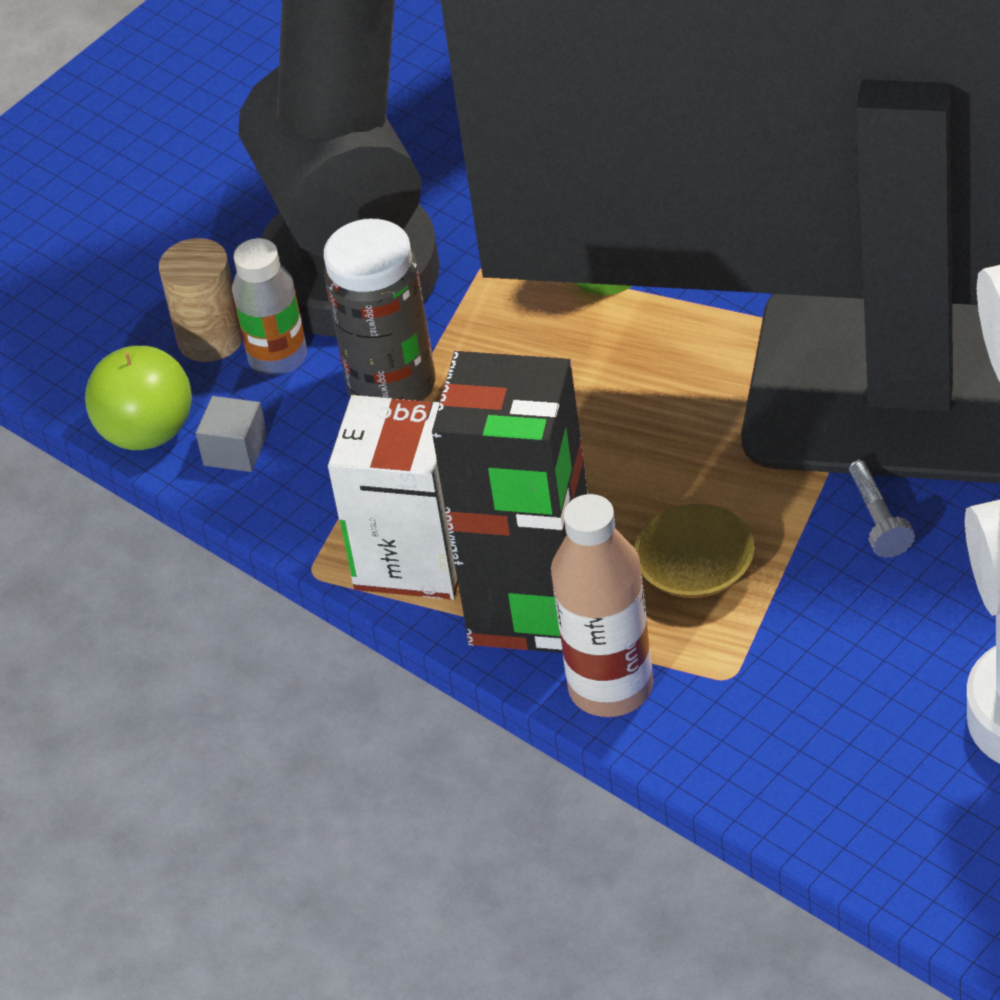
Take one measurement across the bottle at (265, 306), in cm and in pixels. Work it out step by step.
Physical size ≈ 4.2 cm
Endpoints: (237, 313), (296, 300)
Apparent size = √((296 − 237)² + (313 − 300)²) = 60 px
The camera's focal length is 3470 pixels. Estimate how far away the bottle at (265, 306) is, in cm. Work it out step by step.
Depth = focal length × physical size / apparent size = 3470 × 4.2 / 60 = 242.9 cm
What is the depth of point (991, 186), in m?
2.209
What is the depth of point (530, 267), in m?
2.341
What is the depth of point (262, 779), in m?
3.017
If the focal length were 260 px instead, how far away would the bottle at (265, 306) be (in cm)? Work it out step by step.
Depth = focal length × physical size / apparent size = 260 × 4.2 / 60 = 18.2 cm
